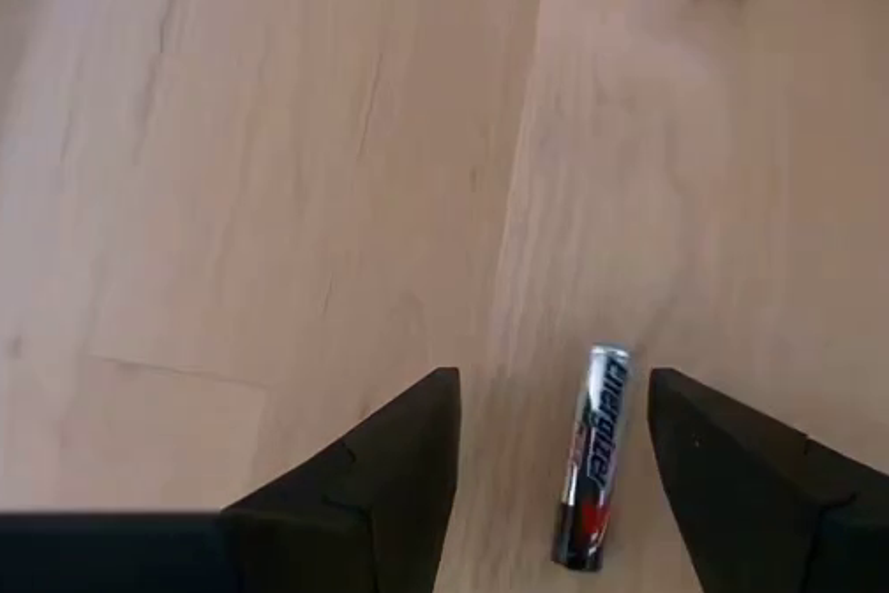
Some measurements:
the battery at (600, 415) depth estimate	0.108 meters
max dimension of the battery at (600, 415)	0.041 meters
